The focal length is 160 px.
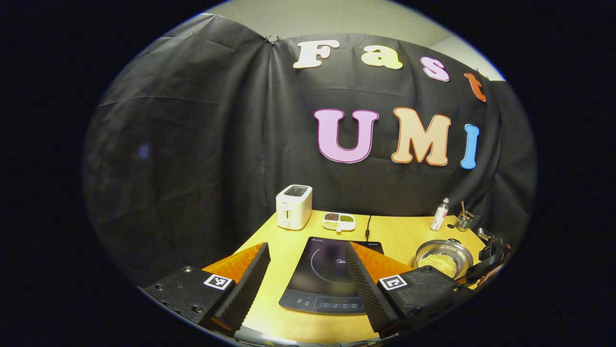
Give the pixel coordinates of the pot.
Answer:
[443,258]

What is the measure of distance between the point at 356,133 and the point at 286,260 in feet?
2.189

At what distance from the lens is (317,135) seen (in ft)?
2.399

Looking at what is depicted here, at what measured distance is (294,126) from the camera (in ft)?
2.493

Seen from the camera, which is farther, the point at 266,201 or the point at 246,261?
the point at 266,201

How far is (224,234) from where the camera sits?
64.9cm

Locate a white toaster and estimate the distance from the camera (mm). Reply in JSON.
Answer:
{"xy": [293, 206], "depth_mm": 595}

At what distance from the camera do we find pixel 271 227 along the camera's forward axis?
63.5cm

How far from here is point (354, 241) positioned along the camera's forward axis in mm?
538

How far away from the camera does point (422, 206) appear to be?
0.656 metres

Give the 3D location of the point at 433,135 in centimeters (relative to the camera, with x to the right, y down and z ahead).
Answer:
(61.0, -22.8, 54.7)

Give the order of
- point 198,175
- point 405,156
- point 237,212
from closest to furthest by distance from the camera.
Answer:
1. point 198,175
2. point 405,156
3. point 237,212

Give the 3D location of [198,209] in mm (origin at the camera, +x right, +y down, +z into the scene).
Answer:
(-460, 157, 505)

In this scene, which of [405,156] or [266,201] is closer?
[405,156]

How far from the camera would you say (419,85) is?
49.6cm

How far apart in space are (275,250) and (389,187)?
60.3cm

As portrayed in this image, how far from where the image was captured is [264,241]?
1.752ft

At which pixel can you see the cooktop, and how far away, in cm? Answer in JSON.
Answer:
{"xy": [332, 275], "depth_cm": 34.4}

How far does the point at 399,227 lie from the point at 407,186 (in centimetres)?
23.4

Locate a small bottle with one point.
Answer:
[439,214]

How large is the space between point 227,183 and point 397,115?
0.897 metres

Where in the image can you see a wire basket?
(464, 220)
